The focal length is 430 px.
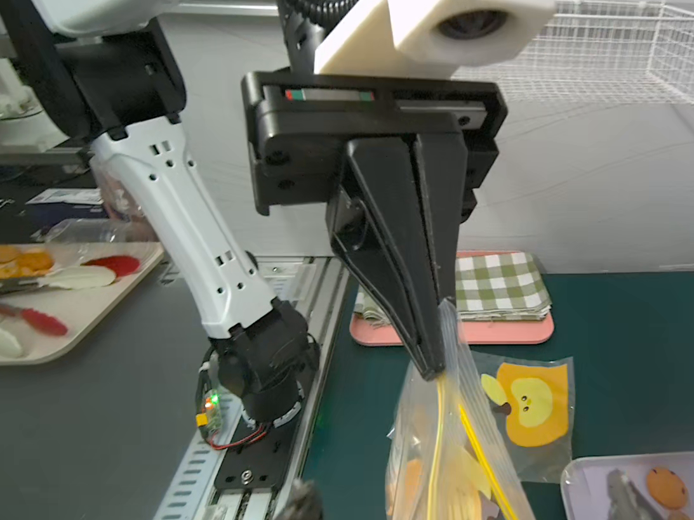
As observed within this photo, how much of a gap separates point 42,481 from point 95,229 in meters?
0.409

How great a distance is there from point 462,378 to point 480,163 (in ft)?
0.303

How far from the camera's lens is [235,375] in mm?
487

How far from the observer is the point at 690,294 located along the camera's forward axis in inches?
24.88

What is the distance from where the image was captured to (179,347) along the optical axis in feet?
2.296

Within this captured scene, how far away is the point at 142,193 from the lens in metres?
0.424

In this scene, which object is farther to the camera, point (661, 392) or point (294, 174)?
point (661, 392)

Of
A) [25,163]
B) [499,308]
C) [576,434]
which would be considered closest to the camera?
[576,434]

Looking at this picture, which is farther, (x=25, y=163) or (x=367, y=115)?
(x=25, y=163)

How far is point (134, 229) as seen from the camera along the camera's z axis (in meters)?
0.854

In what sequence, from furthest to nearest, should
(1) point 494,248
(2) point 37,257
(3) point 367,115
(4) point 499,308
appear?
(2) point 37,257, (1) point 494,248, (4) point 499,308, (3) point 367,115

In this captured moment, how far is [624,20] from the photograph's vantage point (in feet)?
1.711

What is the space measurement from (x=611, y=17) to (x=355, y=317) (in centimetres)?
54.9

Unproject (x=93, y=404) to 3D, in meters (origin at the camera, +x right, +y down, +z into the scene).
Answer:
(-0.302, 0.170, 0.637)

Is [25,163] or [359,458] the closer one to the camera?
[359,458]

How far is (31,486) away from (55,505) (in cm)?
4.3

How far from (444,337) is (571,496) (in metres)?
0.402

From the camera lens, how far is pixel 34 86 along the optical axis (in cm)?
40.9

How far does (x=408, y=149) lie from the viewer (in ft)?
0.529

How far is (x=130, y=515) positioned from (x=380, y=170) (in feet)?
1.644

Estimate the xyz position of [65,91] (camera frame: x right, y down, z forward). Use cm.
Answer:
(-19.7, -11.5, 38.3)

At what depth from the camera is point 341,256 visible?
194mm

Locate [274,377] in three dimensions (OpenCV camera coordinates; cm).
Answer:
(-7.0, 11.8, 49.6)
